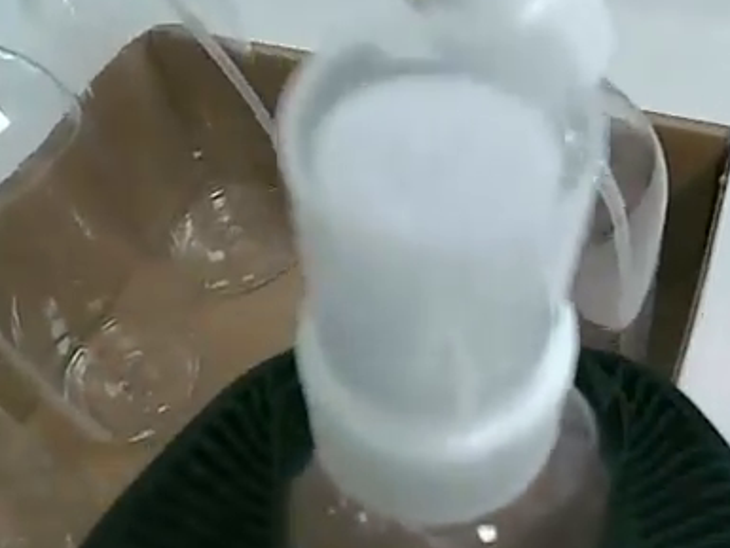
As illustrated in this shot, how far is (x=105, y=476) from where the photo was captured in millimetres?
207

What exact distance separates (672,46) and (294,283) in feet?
0.479

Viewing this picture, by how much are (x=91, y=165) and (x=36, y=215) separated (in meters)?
0.019

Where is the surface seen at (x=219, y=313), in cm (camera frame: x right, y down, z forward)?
(-3.8, 1.0, 23.3)

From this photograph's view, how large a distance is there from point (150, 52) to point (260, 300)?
0.068 meters

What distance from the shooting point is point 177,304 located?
0.778 ft

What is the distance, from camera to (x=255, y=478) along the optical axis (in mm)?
101

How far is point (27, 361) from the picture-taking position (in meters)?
0.213

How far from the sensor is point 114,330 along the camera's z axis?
234 millimetres

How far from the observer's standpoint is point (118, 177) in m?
0.229

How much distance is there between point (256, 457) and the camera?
0.104 meters

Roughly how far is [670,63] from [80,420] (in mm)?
200

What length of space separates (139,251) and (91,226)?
2.0 centimetres

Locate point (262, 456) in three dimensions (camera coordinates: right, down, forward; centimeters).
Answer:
(-1.2, 2.1, 10.4)

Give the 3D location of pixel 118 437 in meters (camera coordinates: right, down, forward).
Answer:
(-0.058, 0.039, 0.214)

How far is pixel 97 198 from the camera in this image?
0.225m

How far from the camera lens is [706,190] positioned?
0.189m

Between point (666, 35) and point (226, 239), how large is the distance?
6.19 inches
